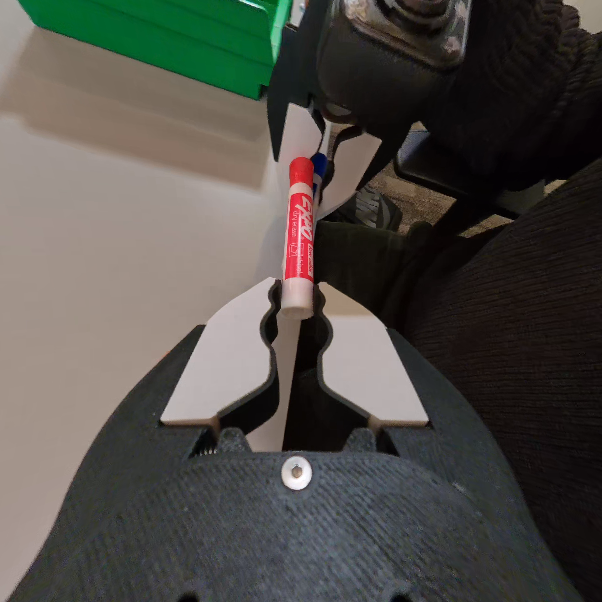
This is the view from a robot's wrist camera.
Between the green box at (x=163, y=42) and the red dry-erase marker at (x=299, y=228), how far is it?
~12.9 inches
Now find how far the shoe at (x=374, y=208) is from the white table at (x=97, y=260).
~39.5 inches
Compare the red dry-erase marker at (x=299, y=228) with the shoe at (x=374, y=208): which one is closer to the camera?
The red dry-erase marker
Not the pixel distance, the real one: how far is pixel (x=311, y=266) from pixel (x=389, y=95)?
~3.2 inches
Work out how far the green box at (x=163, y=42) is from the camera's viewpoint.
~11.4 inches
